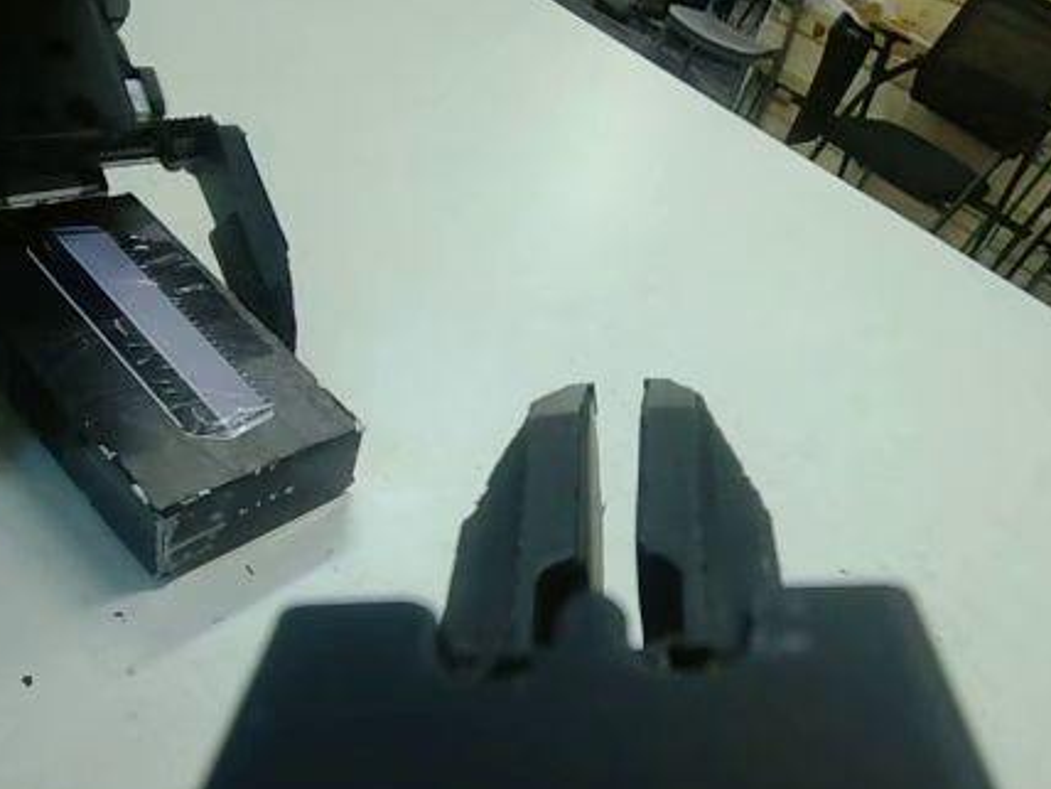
With the gripper opened to 2.4 cm, will the box at (200, 436) fit between the fingers? True or false? -> False.
I want to know how far the box at (200, 436) is from the camera. (Unit: centimetres) Reply in plain English. -> In camera coordinates, the box at (200, 436) has a depth of 17.9 cm.
